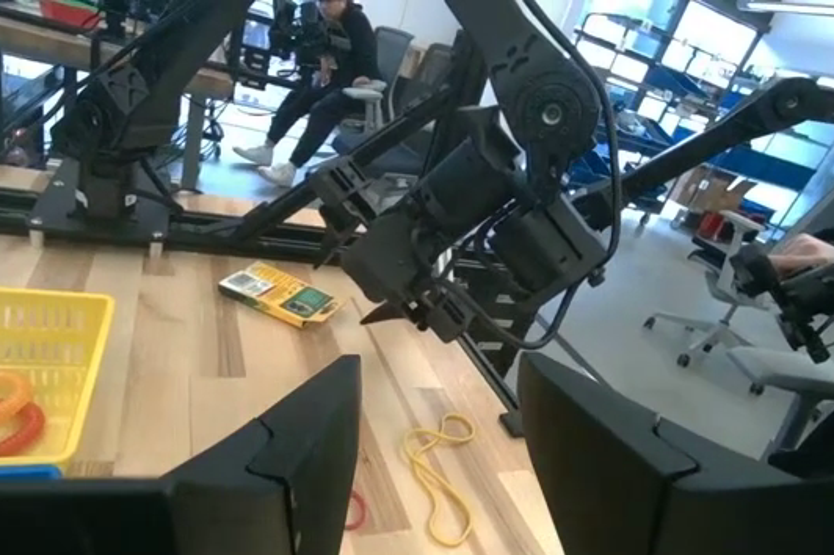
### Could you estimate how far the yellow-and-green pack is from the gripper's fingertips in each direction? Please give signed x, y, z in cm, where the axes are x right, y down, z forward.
-14.7, -1.7, 40.8

